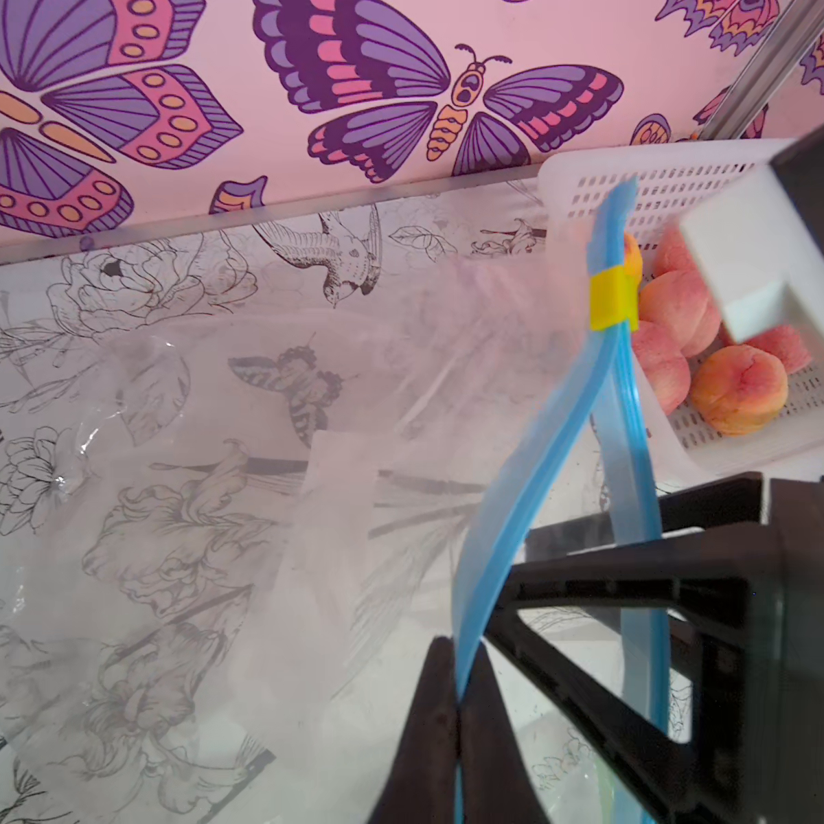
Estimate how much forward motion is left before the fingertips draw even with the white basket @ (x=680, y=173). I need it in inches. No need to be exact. 14
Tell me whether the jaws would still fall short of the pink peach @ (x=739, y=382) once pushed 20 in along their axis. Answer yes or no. No
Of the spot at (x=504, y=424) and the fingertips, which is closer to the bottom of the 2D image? The fingertips
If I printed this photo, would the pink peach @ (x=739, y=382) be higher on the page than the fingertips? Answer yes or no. Yes
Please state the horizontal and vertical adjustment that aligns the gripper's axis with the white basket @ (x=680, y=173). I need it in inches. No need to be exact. right: 7, then up: 3
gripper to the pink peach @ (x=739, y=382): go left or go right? right
